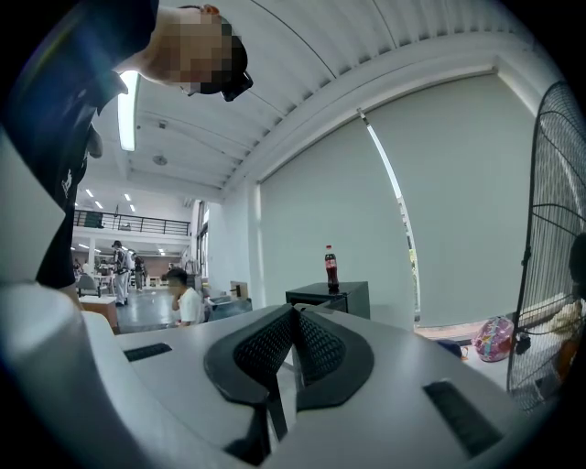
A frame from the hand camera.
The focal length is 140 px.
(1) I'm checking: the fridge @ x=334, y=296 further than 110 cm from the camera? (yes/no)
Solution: no
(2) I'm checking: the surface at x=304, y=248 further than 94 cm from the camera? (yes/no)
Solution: yes
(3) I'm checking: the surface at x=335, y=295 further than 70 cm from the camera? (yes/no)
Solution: no
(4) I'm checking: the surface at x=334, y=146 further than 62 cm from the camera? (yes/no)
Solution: yes
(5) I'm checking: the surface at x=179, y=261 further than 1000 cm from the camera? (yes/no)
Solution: no
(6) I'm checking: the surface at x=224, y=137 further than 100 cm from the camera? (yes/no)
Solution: yes
